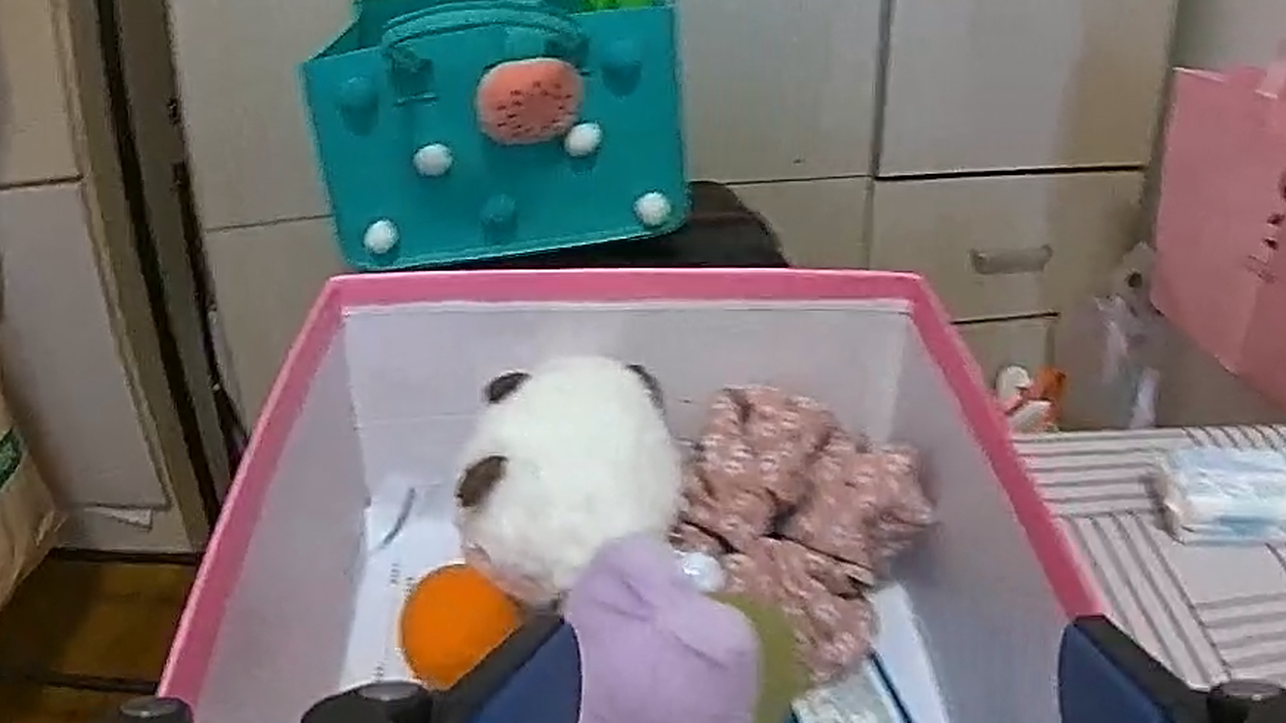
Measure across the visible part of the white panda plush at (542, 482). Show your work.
Physical size ≈ 7.2 cm
Edge pixels: (457, 513), (674, 437)
Size in the image = √((674 − 457)² + (513 − 437)²) = 230 px
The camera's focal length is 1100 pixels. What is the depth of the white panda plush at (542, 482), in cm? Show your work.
Distance = focal length × physical size ÷ size in the image = 1100 × 7.2 ÷ 230 = 34.4 cm
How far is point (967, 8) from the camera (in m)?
1.088
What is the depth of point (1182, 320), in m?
1.053
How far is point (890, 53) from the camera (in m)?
1.094
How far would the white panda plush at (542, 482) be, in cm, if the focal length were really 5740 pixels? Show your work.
Distance = focal length × physical size ÷ size in the image = 5740 × 7.2 ÷ 230 = 179.7 cm
